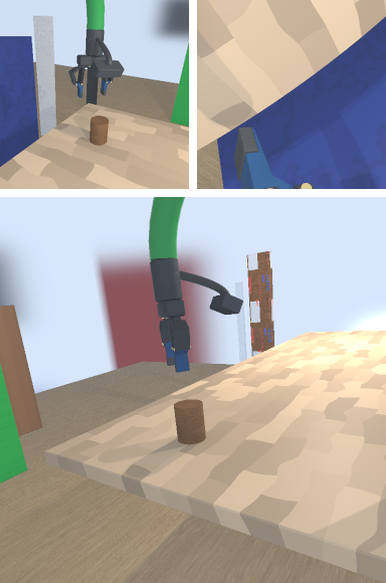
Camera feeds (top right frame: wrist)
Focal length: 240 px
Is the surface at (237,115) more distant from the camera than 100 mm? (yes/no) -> Yes
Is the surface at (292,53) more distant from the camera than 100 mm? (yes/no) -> Yes
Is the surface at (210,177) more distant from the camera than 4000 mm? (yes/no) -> No
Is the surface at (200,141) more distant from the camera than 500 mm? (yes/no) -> No
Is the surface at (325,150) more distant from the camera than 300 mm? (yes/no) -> Yes
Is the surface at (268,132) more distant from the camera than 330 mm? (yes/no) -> Yes
